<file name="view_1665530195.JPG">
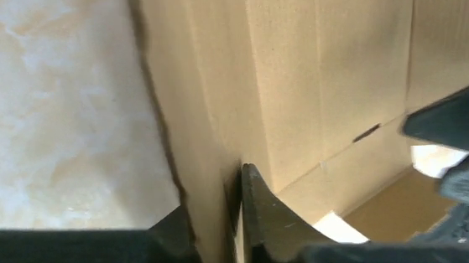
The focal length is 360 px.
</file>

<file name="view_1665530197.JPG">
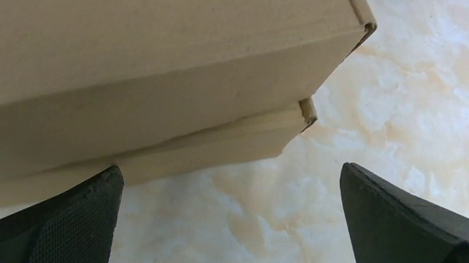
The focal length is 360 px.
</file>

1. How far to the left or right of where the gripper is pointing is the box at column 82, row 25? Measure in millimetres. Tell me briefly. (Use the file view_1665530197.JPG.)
42 millimeters left, more or less.
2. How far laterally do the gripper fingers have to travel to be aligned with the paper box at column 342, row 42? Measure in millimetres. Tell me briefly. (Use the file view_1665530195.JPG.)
Should be 73 millimeters right.
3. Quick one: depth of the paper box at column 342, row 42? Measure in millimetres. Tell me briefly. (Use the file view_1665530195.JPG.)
Around 246 millimeters.
